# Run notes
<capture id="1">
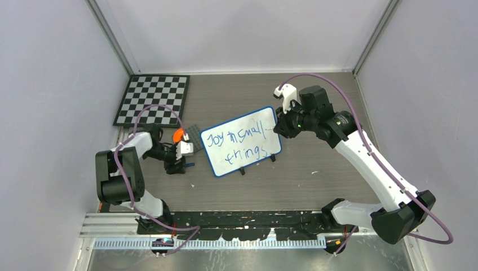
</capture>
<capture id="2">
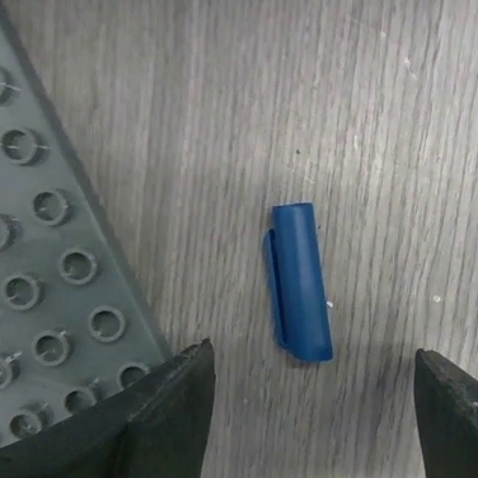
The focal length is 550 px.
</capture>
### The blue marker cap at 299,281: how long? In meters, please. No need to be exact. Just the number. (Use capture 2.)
0.04

